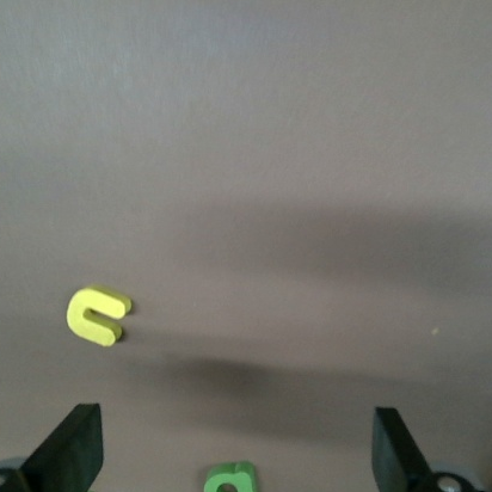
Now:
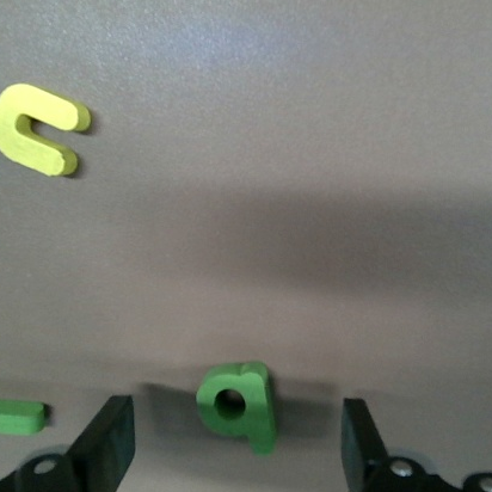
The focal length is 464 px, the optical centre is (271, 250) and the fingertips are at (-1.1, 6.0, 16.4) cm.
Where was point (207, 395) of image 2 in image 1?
[210, 488]
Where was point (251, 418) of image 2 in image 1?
out of view
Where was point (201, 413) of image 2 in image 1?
out of view
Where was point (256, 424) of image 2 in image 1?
out of view
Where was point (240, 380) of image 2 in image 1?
[234, 477]
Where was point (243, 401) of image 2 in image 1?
[236, 491]
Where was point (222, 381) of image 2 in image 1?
[221, 478]
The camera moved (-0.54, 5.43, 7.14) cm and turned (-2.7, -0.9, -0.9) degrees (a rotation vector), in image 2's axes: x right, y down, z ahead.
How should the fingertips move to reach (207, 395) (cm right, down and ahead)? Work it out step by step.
Match in image 1: (210, 488)
Lens distortion: small
Without the rotation = (210, 488) rotated by (2.7, 0.9, 0.9) degrees = (215, 460)
Shift in y = 460 - 395 = 65 px
Pixels from centre = 460 - 250 = 210 px
Depth = (focal length * move down - pixels from centre * move ahead) / shift = (464 * 5.43 - 210 * 7.14) / 65 = (2519.52 - 1499.4) / 65 = 1020.12 / 65 = 15.7 cm
Right of the camera = (x - centre x) * depth / focal length = (207 - 271) * 15.7 / 464 = -2.2 cm
Down from the camera = (y - centre y) * depth / focal length = (395 - 250) * 15.7 / 464 = 4.9 cm
Offset = (right, down, depth) - fingertips = (-2.2, 4.9, 15.7) - (-1.1, 6.0, 16.4) = (-1.1, -1.1, -0.7) cm
Between the fingers? maybe
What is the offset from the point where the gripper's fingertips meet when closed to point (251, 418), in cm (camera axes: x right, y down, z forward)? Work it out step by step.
Match in image 1: out of view, so can't triangulate
Depth by eye ≈ 15.4 cm
Right of the camera = (x - centre x) * depth / focal length = (251 - 271) * 15.4 / 464 = -0.7 cm
Down from the camera = (y - centre y) * depth / focal length = (418 - 250) * 15.4 / 464 = 5.6 cm
Offset = (right, down, depth) - fingertips = (-0.7, 5.6, 15.4) - (-1.1, 6.0, 16.4) = (0.4, -0.4, -1.0) cm
Between the fingers? yes
